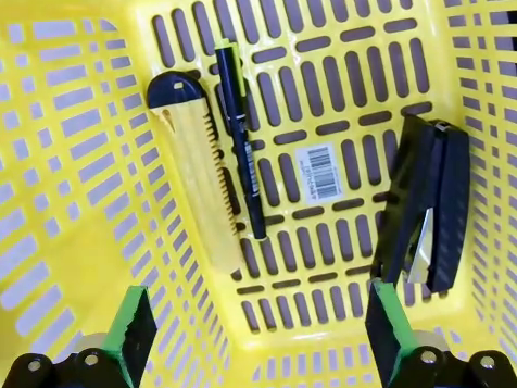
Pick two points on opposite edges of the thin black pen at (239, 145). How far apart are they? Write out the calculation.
Real size ≈ 12.9 cm
Edges: (223, 43), (254, 237)
Size in the image = √((254 − 223)² + (237 − 43)²) = 196 px
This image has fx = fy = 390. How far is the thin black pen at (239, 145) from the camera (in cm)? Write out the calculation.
Depth = focal length × real size ÷ size in the image = 390 × 12.9 ÷ 196 = 25.7 cm
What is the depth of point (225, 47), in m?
0.230
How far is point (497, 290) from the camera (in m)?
0.210
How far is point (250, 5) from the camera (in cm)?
22.4
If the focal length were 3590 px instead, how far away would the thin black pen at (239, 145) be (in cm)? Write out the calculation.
Depth = focal length × real size ÷ size in the image = 3590 × 12.9 ÷ 196 = 236.3 cm
